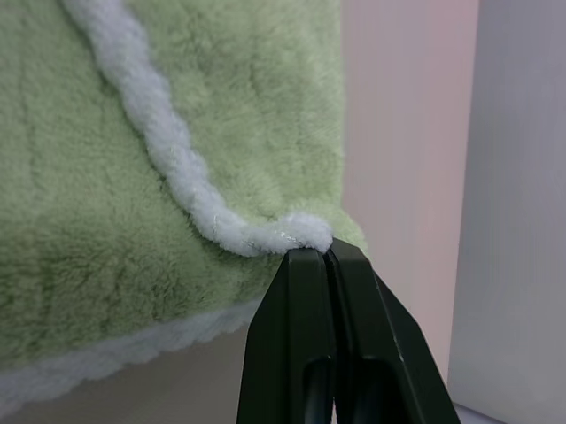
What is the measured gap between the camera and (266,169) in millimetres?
95

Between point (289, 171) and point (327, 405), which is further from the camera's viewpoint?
point (289, 171)

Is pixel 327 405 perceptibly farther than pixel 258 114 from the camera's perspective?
No

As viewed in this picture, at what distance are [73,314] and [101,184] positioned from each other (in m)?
0.026

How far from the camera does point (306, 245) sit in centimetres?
8.0

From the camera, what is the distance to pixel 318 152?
0.110 metres

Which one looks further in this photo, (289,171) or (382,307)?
(289,171)

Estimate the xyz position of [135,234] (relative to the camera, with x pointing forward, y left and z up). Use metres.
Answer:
(0.070, 0.030, -0.004)

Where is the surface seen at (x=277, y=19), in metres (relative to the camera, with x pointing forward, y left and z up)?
(0.083, 0.001, 0.046)

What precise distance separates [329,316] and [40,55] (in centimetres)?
7.4

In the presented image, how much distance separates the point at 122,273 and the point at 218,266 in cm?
2.4

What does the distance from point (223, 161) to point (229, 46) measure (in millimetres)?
26

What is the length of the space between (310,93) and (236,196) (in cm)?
4.0

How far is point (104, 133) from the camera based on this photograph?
0.222 ft

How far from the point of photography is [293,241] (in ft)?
0.261

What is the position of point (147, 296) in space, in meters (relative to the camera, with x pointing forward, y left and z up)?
(0.074, 0.029, -0.018)

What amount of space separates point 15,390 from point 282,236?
0.063m

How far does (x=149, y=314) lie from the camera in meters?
0.076

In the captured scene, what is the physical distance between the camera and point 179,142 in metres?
0.074

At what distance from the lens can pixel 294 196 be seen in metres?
0.101

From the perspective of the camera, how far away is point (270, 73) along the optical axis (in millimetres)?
89
